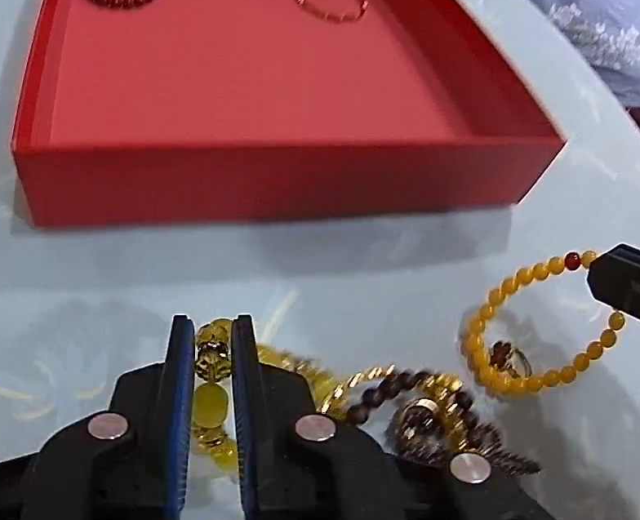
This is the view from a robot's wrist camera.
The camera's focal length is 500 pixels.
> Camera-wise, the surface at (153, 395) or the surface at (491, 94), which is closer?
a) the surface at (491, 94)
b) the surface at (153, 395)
b
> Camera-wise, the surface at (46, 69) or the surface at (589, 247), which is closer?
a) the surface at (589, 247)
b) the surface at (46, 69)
b
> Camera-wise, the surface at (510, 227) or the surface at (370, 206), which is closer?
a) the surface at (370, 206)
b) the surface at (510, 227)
a
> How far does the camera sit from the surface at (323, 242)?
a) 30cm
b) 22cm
b
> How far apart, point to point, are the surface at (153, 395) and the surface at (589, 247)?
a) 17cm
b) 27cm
b
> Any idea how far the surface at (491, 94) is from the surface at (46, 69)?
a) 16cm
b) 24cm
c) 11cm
b
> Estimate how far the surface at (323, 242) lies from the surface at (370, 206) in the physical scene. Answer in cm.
3cm
